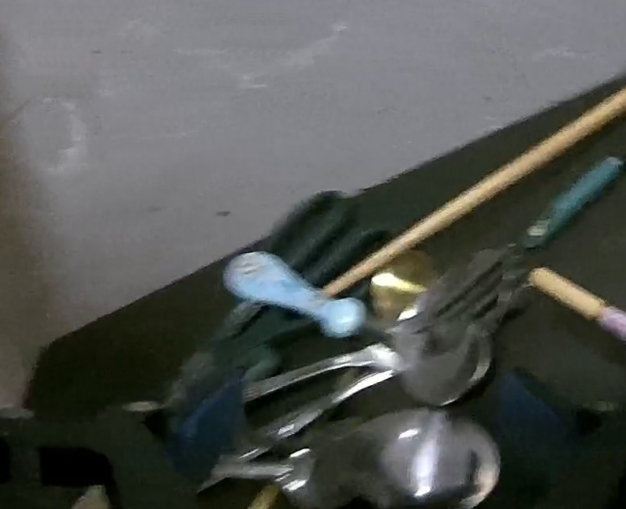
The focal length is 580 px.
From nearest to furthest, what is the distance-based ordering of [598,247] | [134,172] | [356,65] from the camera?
1. [598,247]
2. [356,65]
3. [134,172]

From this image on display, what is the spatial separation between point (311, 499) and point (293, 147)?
0.174 metres

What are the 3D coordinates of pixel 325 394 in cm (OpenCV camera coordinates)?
(0.4, 5.5, 22.8)

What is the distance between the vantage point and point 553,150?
23.8cm

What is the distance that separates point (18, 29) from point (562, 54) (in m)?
0.261

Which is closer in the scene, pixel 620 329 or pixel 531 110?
pixel 620 329

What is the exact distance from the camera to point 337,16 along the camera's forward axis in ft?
0.785

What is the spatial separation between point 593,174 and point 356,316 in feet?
0.361

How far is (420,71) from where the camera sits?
0.256m

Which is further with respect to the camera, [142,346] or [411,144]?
[142,346]

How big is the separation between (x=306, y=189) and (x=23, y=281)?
219 millimetres

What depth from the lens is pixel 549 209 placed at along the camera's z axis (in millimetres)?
214

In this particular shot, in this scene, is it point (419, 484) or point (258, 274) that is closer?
point (419, 484)

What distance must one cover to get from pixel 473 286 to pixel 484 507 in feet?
0.271

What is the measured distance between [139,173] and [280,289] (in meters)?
0.109

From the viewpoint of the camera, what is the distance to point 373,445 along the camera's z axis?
16.3 cm

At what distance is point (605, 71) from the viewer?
24.6cm

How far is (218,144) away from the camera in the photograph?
0.955 feet

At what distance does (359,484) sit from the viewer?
162mm

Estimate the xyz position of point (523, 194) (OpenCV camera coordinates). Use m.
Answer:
(0.089, -0.025, 0.237)

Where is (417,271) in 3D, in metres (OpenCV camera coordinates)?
(0.042, 0.007, 0.233)

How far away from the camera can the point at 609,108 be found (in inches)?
9.03

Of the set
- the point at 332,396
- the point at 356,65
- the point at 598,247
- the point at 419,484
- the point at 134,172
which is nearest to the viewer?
the point at 419,484
